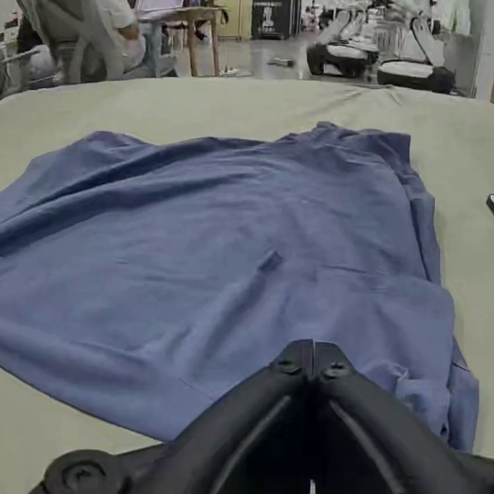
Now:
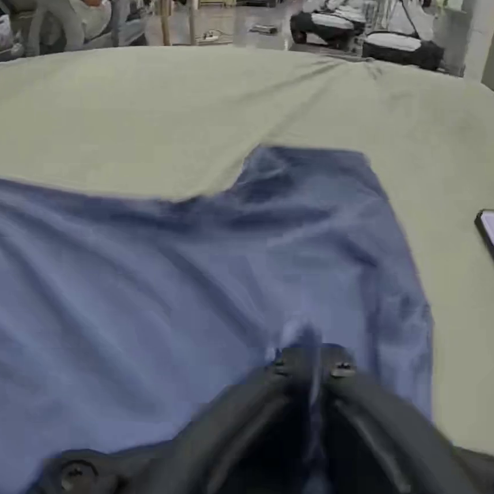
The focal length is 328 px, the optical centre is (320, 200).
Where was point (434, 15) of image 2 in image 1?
[444, 41]
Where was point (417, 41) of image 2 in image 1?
[429, 68]
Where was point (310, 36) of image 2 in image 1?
[327, 67]
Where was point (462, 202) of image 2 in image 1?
[476, 190]
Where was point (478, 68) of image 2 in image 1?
[487, 88]
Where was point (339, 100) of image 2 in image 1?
[371, 120]
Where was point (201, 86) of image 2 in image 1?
[253, 110]
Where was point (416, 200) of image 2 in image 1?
[441, 189]
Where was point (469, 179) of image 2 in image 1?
[481, 175]
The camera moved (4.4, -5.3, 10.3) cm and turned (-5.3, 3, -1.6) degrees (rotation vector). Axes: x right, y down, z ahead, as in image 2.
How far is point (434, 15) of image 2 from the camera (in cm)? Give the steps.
Same point in image 1: (444, 41)
Lens distortion: too large to triangulate
Estimated depth ~ 271.2 cm
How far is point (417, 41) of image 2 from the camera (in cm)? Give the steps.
Same point in image 1: (429, 68)
Lens distortion: too large to triangulate
Estimated depth ~ 257.4 cm
